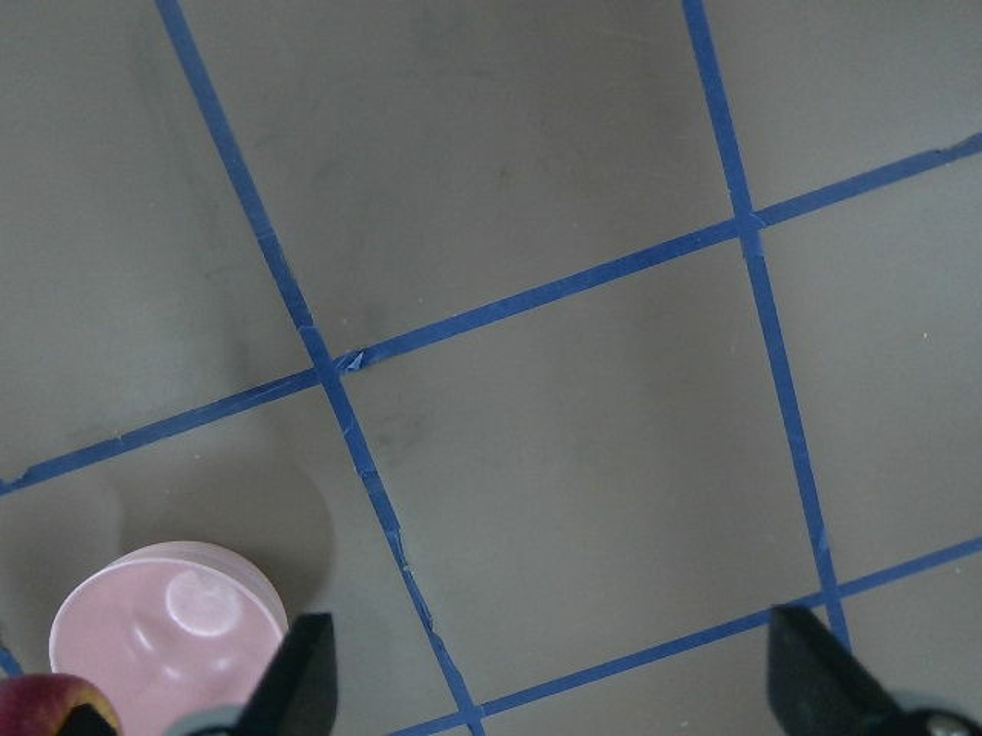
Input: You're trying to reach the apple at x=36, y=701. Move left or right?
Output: Confirmed: left.
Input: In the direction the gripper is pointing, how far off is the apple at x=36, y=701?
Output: Looks like 9.9 cm.
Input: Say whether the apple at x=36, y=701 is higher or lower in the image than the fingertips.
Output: In the image, the apple at x=36, y=701 appears lower than the fingertips.
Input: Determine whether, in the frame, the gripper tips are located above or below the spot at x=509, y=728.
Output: In the frame, the gripper tips are above the spot at x=509, y=728.
